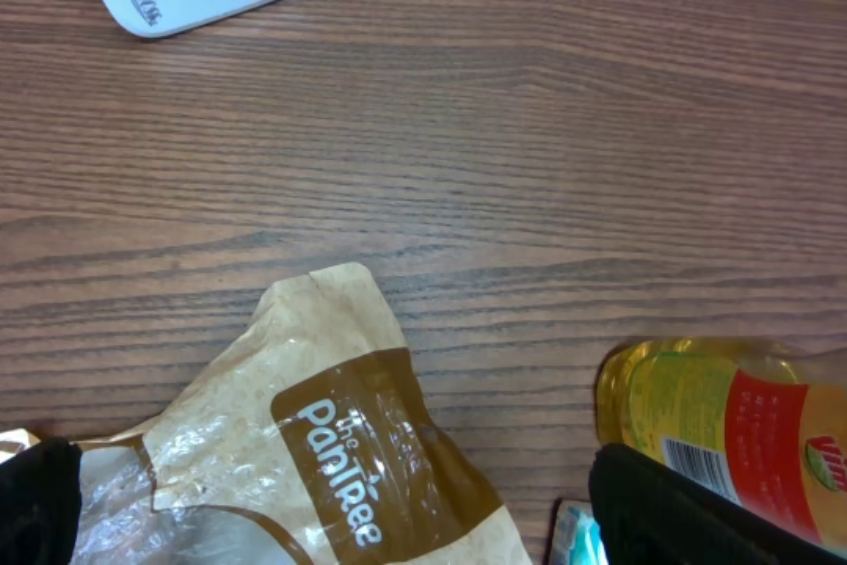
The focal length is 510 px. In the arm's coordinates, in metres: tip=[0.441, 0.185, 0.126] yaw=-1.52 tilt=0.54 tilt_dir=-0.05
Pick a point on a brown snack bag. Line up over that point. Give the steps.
Brown snack bag: pixel (295, 465)
Going straight down, the gripper lands at: (335, 404)
Gap right in the picture ≈ -0.013 m
Gap up in the picture ≈ -0.021 m
Picture right, in the arm's axes = (cos(yaw), sin(yaw)) = (cos(-1.52), sin(-1.52)) = (0.051, -0.999)
Picture up, in the arm's axes = (-sin(yaw), cos(yaw)) = (0.999, 0.051)
Move = gap right * picture right + gap up * picture up = -0.013 * (0.051, -0.999) + (-0.021) * (0.999, 0.051) = (-0.022, 0.012) m
Target = tip + move = (0.441, 0.185) + (-0.022, 0.012) = (0.419, 0.197) m
Length of the move = sqrt((-0.022)^2 + 0.012^2) = 0.025 m
Already lined up (within 0.02 m)? 0.025 >= 0.02, so no
